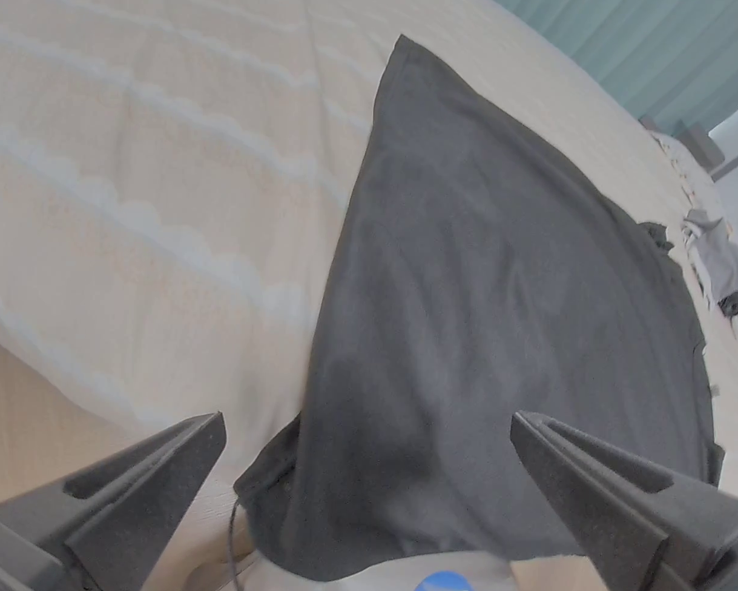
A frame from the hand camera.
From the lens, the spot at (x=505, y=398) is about 7 in away.
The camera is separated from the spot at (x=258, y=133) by 7 in.
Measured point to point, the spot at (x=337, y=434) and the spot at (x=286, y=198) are 5 in apart.
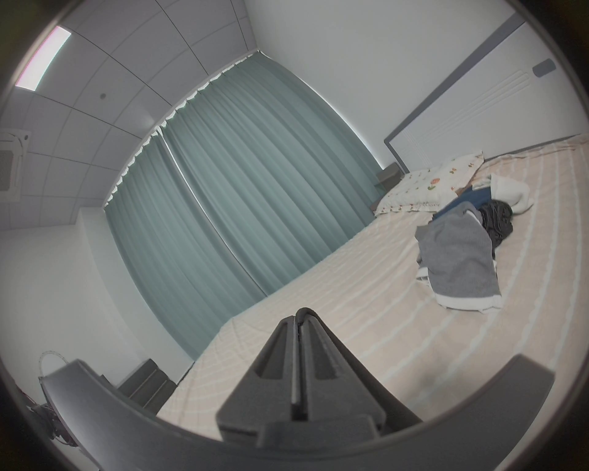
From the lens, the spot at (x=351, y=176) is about 57 in away.
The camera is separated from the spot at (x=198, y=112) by 56 in.
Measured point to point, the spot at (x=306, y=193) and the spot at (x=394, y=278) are 46 in apart.
